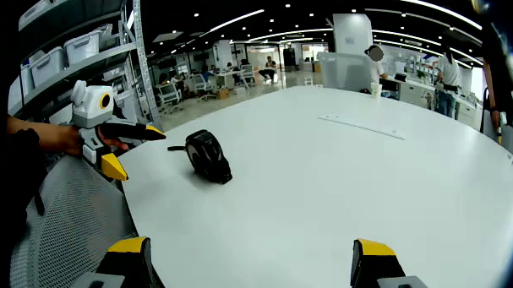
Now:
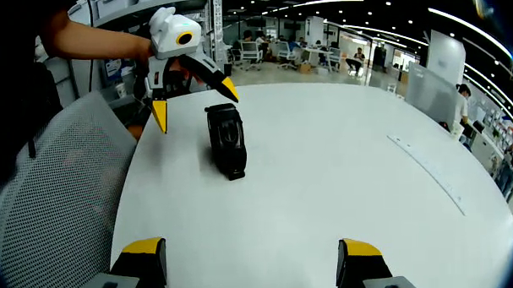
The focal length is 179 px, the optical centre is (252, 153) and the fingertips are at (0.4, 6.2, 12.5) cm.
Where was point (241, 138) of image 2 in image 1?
[220, 150]
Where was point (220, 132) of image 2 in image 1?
[205, 149]
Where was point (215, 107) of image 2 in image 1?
[193, 135]
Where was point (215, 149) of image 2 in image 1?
[204, 166]
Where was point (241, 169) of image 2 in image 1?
[229, 173]
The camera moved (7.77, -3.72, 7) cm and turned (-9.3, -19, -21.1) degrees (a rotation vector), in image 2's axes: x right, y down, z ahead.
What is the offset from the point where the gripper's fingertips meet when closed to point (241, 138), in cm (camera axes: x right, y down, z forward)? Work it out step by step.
Same point in image 1: (220, 150)
Lens distortion: small
Without the rotation = (220, 150) rotated by (9.3, 19, 21.1) degrees = (287, 120)
Disparity in x = 287 − 241 = 46 px
Pixels from centre = 287 − 252 = 35 px
Depth = (focal length × move right − pixels from centre × move ahead) / disparity = (179 × 7.77 − 35 × 7) / 46 = (1390.83 − 245) / 46 = 1145.83 / 46 = 24.9 cm
Right of the camera = (x − centre x) × depth / focal length = (241 − 252) × 24.9 / 179 = -1.5 cm
Down from the camera = (y − centre y) × depth / focal length = (138 − 153) × 24.9 / 179 = -2.1 cm
Offset = (right, down, depth) − fingertips = (-1.5, -2.1, 24.9) − (0.4, 6.2, 12.5) = (-1.9, -8.3, 12.4) cm
Is that point where the fingertips would close? no
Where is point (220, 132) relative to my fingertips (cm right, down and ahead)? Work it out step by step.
Same point in image 1: (205, 149)
Lens distortion: small
Without the rotation = (205, 149) rotated by (9.3, 19, 21.1) degrees = (274, 115)
Disparity in x = 274 − 220 = 54 px
Pixels from centre = 274 − 252 = 22 px
Depth = (focal length × move right − pixels from centre × move ahead) / disparity = (179 × 7.77 − 22 × 7) / 54 = (1390.83 − 154) / 54 = 1236.83 / 54 = 22.9 cm
Right of the camera ≈ -4.3 cm
Down from the camera ≈ -2.7 cm
Offset = (right, down, depth) − fingertips = (-4.3, -2.7, 22.9) − (0.4, 6.2, 12.5) = (-4.7, -8.9, 10.4) cm
Is that point where the fingertips would close? no
